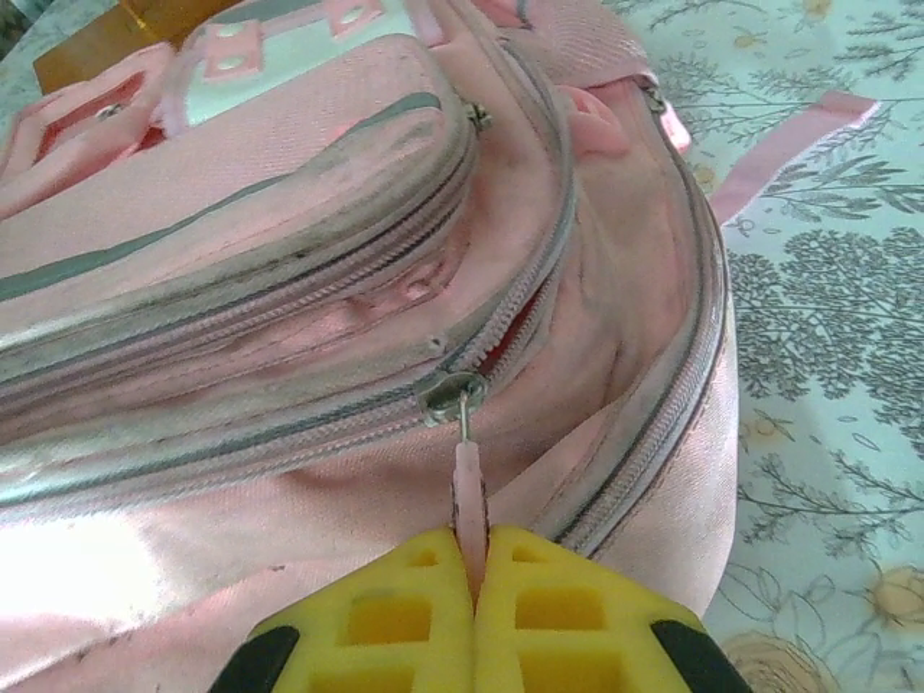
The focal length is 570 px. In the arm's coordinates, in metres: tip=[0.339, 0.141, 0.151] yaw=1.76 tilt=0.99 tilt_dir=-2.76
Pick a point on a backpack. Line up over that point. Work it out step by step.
Backpack: at (435, 238)
Spot straight below the gripper: (574, 619)
Error right in the image ≈ -0.008 m
Error up in the image ≈ 0.071 m
Image right, in the arm's axes = (cos(yaw), sin(yaw)) = (cos(1.76), sin(1.76)) = (-0.188, 0.982)
Image up, in the arm's axes = (-sin(yaw), cos(yaw)) = (-0.982, -0.188)
Move = error right × image right + error up × image up = -0.008 × (-0.188, 0.982) + 0.071 × (-0.982, -0.188) = (-0.068, -0.021) m
Goal = tip + move = (0.339, 0.141) + (-0.068, -0.021) = (0.271, 0.120) m
Length of the move = √((-0.068)² + (-0.021)²) = 0.071 m
Lined up already (within 0.02 m)? 0.071 ≥ 0.02, so no
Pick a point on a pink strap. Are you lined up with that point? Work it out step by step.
Pink strap: at (839, 109)
Spot straight below the gripper: (574, 619)
Error right in the image ≈ 0.154 m
Error up in the image ≈ 0.219 m
Image right, in the arm's axes = (cos(yaw), sin(yaw)) = (cos(1.76), sin(1.76)) = (-0.188, 0.982)
Image up, in the arm's axes = (-sin(yaw), cos(yaw)) = (-0.982, -0.188)
Move = error right × image right + error up × image up = 0.154 × (-0.188, 0.982) + 0.219 × (-0.982, -0.188) = (-0.244, 0.110) m
Goal = tip + move = (0.339, 0.141) + (-0.244, 0.110) = (0.095, 0.251) m
Length of the move = √((-0.244)² + 0.110²) = 0.268 m
Lined up (within 0.02 m)? 0.268 ≥ 0.02, so no
